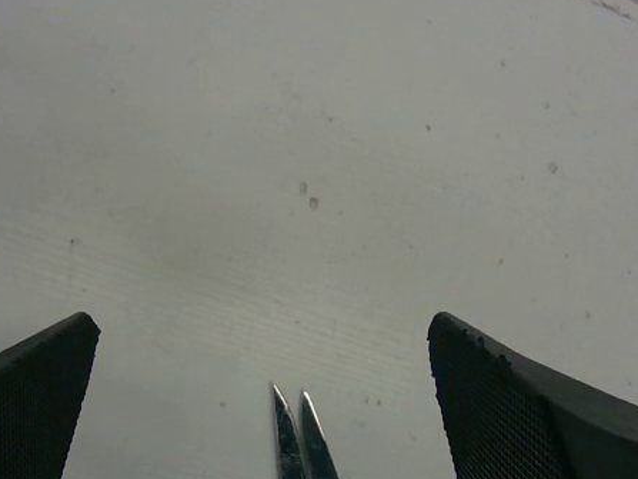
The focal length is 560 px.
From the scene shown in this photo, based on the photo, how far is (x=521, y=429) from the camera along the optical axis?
0.298ft

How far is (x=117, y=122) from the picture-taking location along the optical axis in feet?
1.06

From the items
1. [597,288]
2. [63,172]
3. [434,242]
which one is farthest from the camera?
[597,288]

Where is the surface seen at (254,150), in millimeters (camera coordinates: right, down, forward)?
(-40, -54, 343)

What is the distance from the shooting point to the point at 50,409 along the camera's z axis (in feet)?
0.39

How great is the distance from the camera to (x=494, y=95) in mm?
402

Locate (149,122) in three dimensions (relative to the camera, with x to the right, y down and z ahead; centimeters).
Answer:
(-10.1, -6.9, 32.7)

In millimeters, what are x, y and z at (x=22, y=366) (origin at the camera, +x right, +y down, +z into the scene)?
(-60, 26, 108)

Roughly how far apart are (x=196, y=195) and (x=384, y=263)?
12.4 cm

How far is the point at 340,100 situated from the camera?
36.6cm

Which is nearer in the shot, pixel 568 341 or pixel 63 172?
pixel 63 172

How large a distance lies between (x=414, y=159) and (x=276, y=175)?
0.10 metres

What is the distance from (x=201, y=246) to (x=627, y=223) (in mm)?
306

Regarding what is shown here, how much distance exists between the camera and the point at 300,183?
1.141 feet

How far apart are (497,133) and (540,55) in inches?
2.97

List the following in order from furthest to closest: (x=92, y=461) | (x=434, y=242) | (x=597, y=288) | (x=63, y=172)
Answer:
(x=597, y=288), (x=434, y=242), (x=63, y=172), (x=92, y=461)

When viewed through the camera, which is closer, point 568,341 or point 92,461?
point 92,461

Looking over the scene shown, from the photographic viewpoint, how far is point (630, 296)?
404 mm

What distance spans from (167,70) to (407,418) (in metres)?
0.26

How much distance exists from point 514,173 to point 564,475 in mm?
343

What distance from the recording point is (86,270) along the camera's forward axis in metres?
0.30

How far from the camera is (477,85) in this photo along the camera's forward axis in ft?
1.31

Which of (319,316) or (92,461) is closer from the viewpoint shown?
(92,461)
